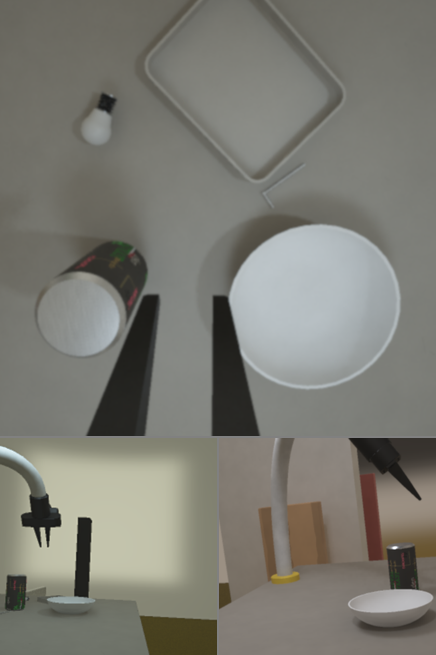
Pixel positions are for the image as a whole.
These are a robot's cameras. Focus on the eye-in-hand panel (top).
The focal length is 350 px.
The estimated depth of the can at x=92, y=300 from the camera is 24 centimetres.
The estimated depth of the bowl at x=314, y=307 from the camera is 38 centimetres.
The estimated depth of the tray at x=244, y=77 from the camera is 34 centimetres.
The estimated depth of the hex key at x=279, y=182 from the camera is 36 centimetres.
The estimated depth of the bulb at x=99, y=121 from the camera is 32 centimetres.
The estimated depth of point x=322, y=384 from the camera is 34 centimetres.
